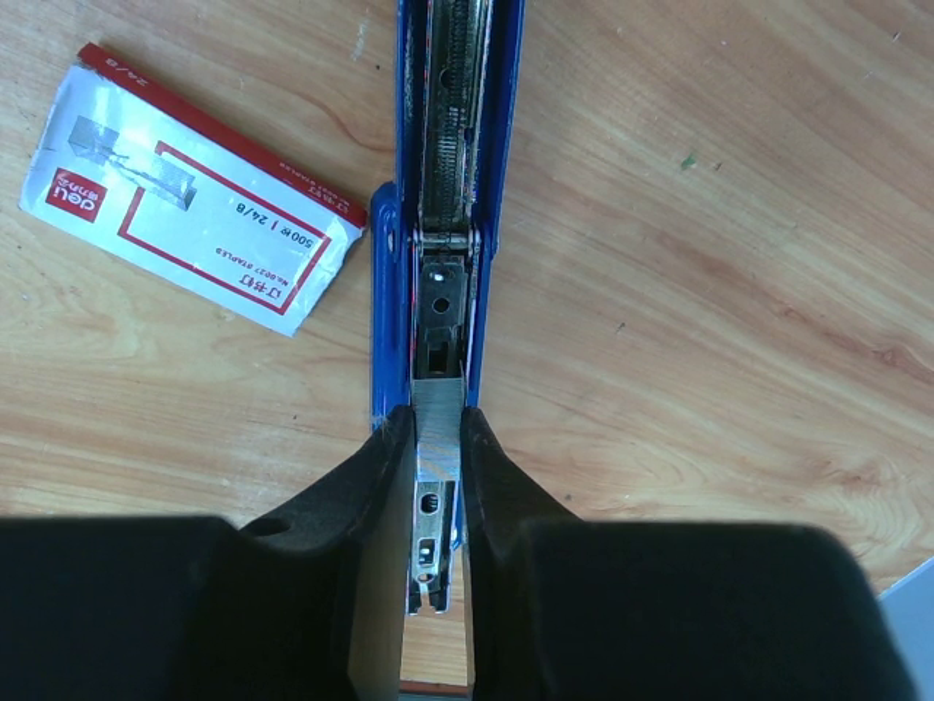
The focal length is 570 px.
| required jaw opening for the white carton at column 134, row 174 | 4.0 cm |
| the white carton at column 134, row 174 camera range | 12.6 cm |
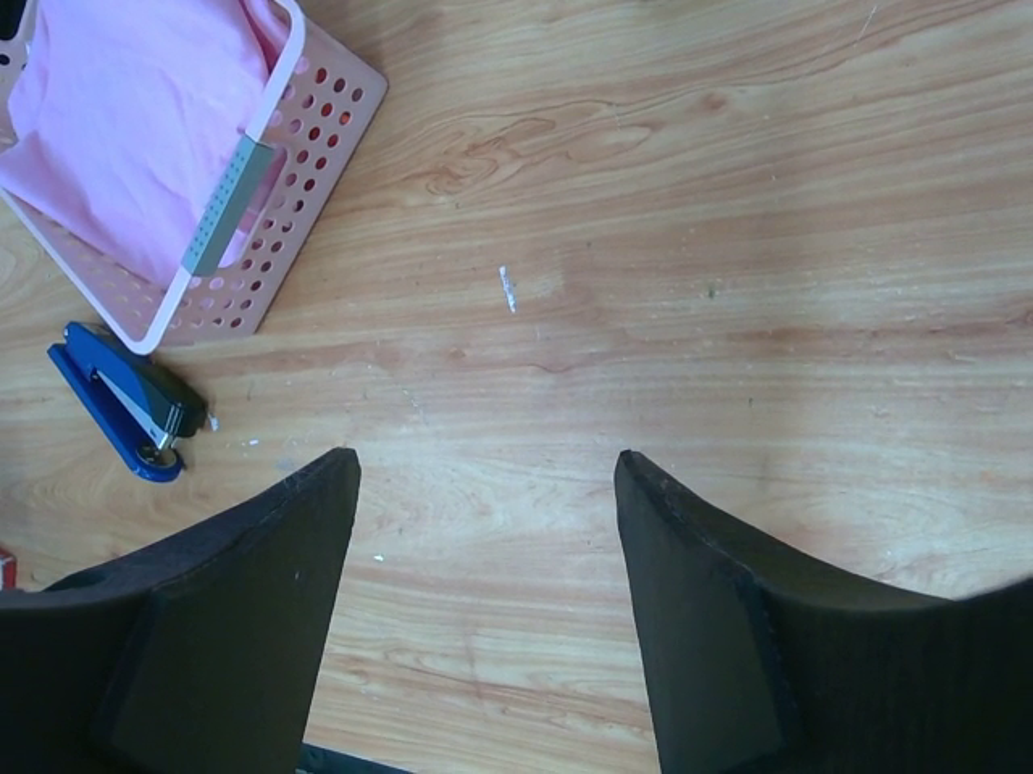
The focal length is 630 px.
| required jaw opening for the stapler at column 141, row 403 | 5.9 cm |
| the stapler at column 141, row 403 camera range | 44.6 cm |
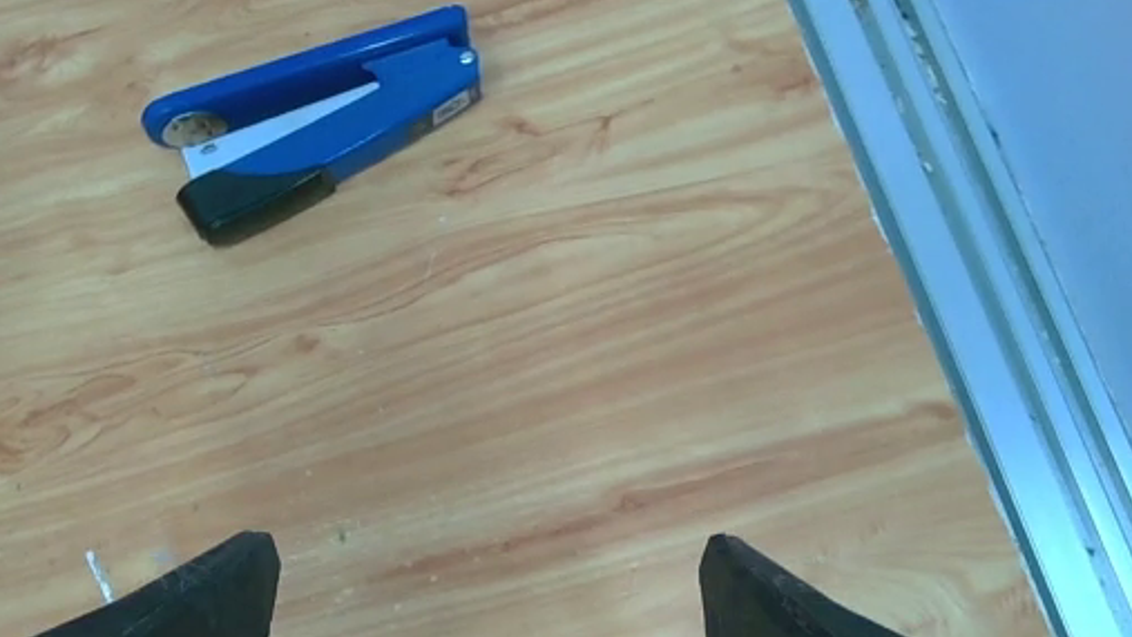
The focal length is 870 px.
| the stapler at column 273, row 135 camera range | 38.5 cm |
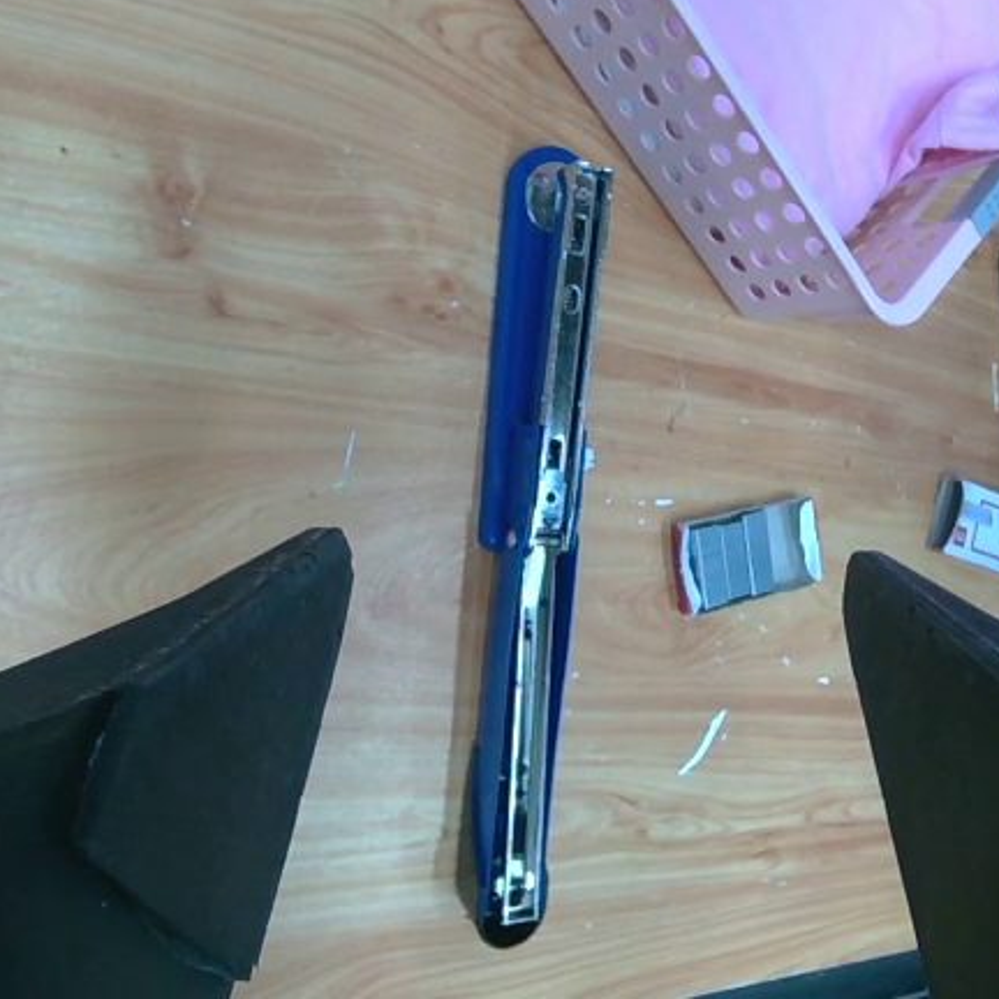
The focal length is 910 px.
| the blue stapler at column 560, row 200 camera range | 32.7 cm |
